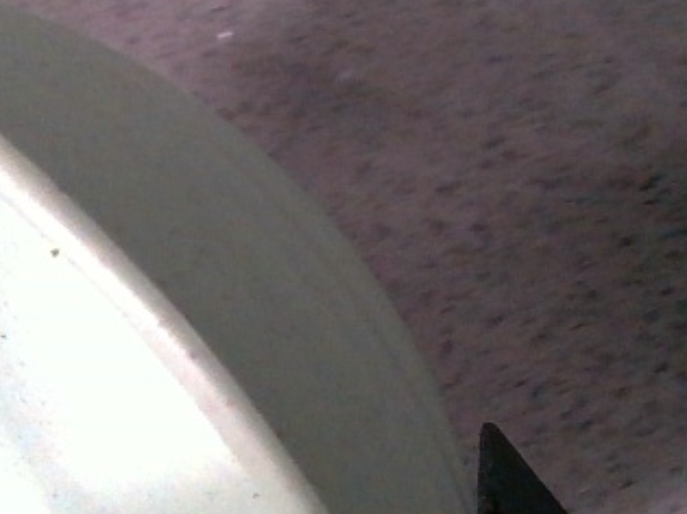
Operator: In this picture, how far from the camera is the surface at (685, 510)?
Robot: 172 mm
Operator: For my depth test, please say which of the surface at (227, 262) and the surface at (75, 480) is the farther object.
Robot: the surface at (75, 480)
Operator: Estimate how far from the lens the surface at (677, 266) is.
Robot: 176 mm
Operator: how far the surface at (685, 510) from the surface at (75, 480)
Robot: 117 mm
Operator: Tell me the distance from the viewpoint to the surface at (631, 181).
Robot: 182 mm
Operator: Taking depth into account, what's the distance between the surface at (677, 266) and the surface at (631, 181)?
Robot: 20 mm
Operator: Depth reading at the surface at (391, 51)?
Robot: 208 mm
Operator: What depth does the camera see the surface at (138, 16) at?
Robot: 251 mm
